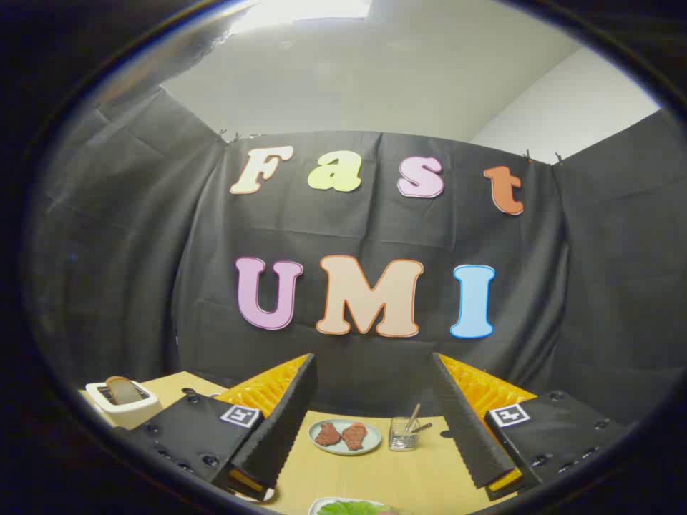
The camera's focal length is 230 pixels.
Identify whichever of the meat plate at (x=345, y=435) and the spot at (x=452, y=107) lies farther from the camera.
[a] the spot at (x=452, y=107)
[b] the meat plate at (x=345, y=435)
[a] the spot at (x=452, y=107)
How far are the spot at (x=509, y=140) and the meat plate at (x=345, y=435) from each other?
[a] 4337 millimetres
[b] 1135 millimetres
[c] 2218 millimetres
[c] 2218 millimetres
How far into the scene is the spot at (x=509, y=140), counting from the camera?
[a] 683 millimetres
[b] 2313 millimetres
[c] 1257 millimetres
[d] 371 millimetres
[c] 1257 millimetres
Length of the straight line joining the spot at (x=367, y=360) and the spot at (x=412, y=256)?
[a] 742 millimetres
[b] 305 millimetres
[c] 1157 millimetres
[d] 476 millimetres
[d] 476 millimetres
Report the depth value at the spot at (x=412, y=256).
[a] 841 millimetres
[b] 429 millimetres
[a] 841 millimetres
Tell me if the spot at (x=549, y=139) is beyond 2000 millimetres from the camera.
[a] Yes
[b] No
[b] No
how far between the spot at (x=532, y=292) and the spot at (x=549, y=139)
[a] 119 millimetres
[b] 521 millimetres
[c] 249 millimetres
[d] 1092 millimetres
[d] 1092 millimetres
